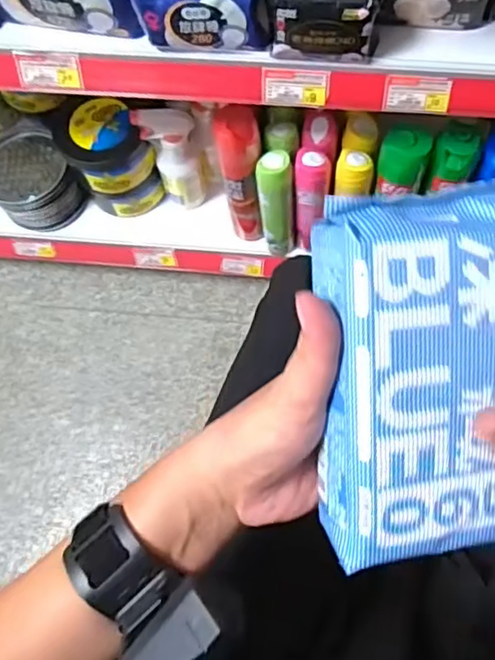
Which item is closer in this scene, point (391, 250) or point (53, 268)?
point (391, 250)

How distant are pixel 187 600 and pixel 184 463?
0.061 metres

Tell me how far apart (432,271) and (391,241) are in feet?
0.071

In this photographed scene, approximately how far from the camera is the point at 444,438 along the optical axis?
25.6 centimetres

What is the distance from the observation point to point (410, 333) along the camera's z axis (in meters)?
0.242

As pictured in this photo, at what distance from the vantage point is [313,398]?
25.8 cm

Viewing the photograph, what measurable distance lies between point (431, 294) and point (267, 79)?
483 millimetres

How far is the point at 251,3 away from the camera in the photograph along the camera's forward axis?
0.579m

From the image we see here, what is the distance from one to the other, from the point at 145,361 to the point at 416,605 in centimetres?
69.7

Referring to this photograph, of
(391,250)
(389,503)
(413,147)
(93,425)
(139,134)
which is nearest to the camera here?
(391,250)

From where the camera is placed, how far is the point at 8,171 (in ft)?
3.250

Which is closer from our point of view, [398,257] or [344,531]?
[398,257]

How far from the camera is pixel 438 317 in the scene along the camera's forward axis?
24.4 centimetres

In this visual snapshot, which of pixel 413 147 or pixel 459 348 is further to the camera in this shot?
pixel 413 147

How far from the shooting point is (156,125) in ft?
2.836

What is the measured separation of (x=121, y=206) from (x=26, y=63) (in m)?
0.348

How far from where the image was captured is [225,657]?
1.361ft

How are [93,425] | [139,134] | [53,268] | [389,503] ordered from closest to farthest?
[389,503], [139,134], [93,425], [53,268]

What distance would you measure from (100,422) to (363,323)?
856 mm

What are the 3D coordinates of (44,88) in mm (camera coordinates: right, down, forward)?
(-231, -277, 697)

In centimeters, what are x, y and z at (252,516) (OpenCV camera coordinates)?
(0.3, 9.0, 30.2)

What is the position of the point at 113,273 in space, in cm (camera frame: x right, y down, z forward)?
(-24.6, -10.8, 113.7)

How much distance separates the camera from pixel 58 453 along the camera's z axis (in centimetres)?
102.6
